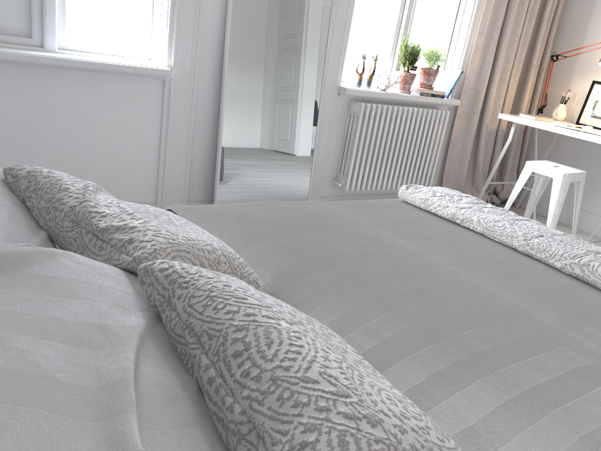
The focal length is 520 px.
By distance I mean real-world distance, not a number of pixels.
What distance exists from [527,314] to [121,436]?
88cm

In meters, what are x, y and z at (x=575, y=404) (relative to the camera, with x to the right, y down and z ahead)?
(0.44, 0.29, 0.82)

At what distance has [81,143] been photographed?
2660 millimetres

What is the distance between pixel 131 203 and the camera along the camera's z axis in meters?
1.09

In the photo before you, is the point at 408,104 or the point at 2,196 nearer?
the point at 2,196

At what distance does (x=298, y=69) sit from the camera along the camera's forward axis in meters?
3.09

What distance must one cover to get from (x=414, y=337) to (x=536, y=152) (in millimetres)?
3512

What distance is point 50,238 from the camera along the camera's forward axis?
3.35ft

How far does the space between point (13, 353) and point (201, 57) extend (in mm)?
2518

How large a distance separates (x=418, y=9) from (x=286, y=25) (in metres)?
1.18

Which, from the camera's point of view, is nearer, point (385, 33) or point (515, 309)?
point (515, 309)

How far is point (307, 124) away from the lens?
127 inches

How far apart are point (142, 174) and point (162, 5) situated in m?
0.89

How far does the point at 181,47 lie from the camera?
2.73 meters

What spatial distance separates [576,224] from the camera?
3.58 metres

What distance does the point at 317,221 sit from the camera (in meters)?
1.46

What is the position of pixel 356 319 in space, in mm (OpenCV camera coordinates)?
(106, 181, 984)

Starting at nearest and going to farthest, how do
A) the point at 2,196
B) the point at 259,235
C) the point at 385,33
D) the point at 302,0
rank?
the point at 2,196, the point at 259,235, the point at 302,0, the point at 385,33

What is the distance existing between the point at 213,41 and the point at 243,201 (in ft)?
3.03

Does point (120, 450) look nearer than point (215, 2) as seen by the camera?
Yes

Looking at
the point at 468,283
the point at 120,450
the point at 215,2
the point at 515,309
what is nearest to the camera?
the point at 120,450

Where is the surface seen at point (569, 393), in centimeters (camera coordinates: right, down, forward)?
(44, 28, 85)

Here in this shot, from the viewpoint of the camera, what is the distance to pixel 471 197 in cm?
203
